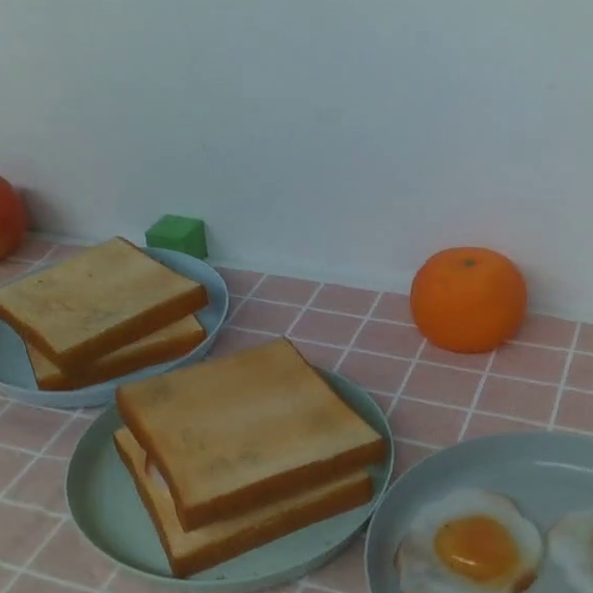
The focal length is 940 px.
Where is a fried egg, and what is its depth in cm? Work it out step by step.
Pixel: (472, 545)
Endpoints: (398, 573), (539, 532)
Size in pixels = √((539 − 398)² + (573 − 532)²) = 147 px
Physical size ≈ 7.8 cm
Distance = focal length × physical size ÷ size in pixels = 940 × 7.8 ÷ 147 = 49.9 cm
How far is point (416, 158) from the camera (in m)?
0.649
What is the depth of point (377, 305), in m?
0.692
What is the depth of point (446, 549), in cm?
47.8
